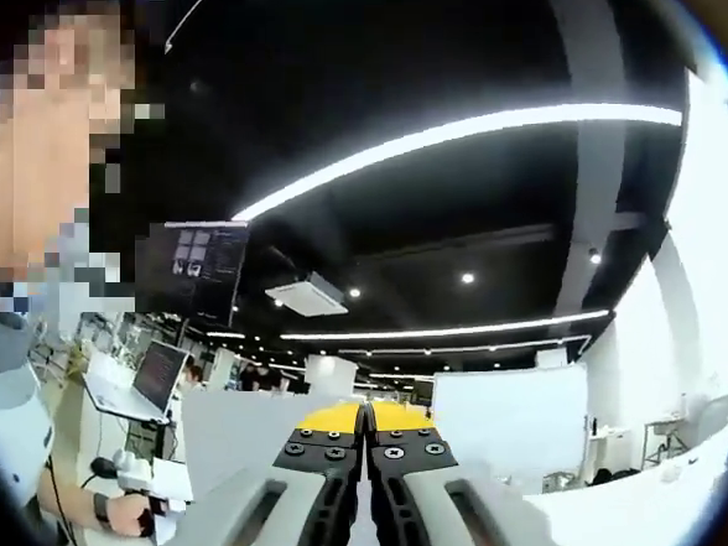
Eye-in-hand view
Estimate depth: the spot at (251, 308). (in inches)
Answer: It's roughly 198.7in from the lens.
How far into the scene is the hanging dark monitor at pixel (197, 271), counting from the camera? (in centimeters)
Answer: The depth is 78.3cm.
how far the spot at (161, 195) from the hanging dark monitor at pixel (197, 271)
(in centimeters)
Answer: Roughly 314.2cm in a straight line.
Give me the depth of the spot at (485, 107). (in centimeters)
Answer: 154.8cm, roughly.
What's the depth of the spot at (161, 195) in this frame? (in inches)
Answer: It's 106.2in away.
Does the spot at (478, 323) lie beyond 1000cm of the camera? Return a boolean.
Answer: false
